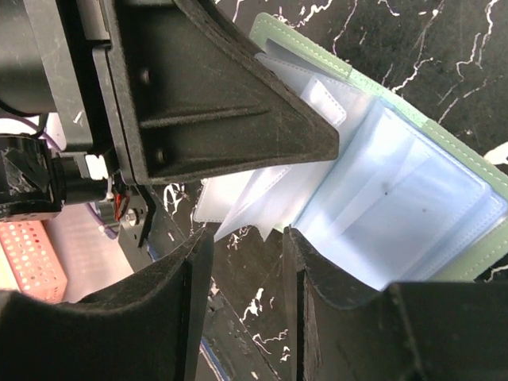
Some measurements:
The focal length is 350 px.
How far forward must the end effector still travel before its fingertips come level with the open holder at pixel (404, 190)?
0.018m.

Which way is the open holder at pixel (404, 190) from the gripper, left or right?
Right.

